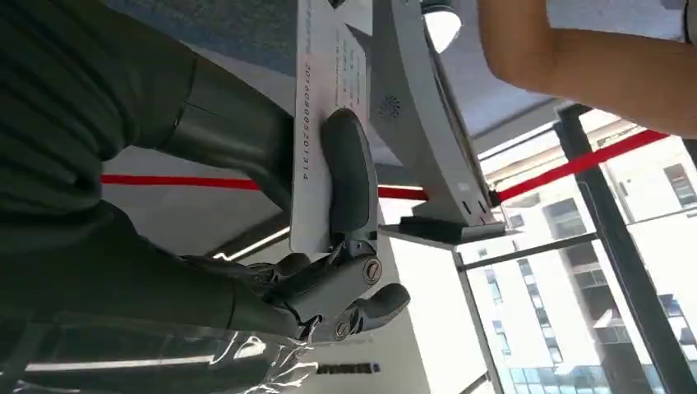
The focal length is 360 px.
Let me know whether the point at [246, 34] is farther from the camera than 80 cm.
Yes
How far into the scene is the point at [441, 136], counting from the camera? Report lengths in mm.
1192
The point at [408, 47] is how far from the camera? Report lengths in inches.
49.0
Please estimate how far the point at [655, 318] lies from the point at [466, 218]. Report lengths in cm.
239.6
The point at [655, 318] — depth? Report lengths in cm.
243.7
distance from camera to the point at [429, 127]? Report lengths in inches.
45.6
